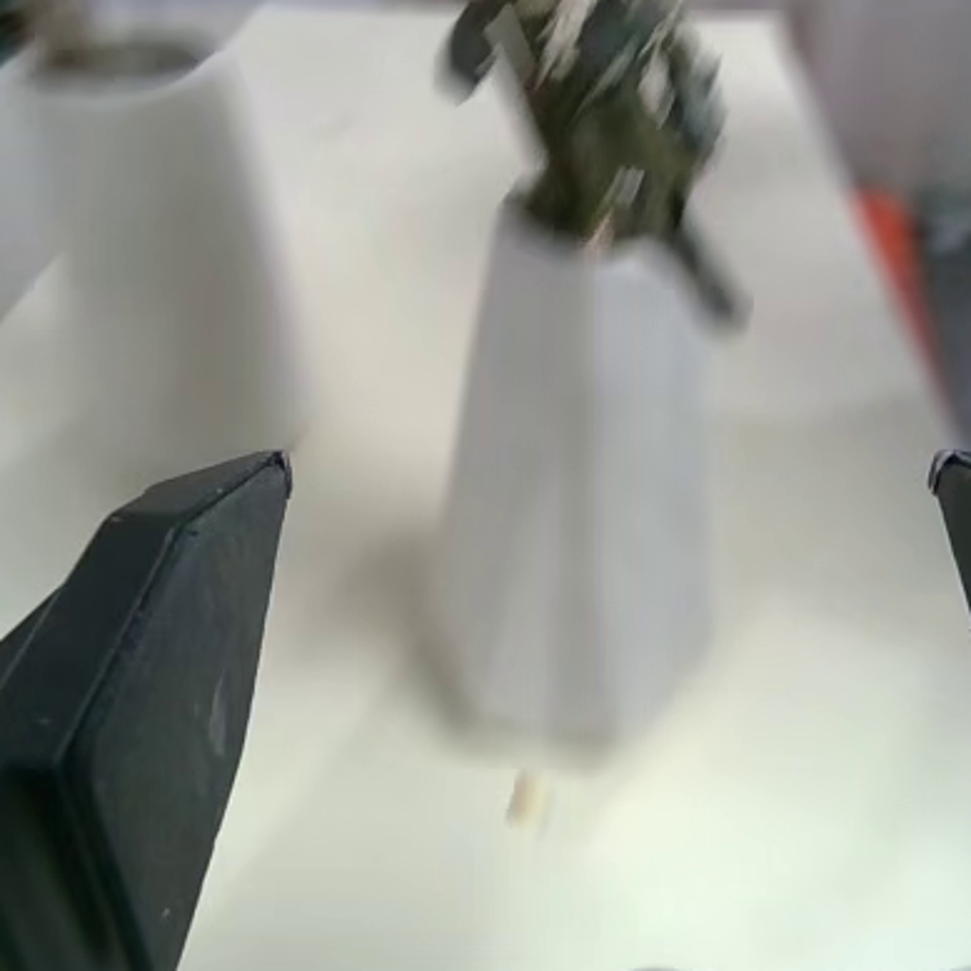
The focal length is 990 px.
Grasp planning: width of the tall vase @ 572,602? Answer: approximately 0.063 meters
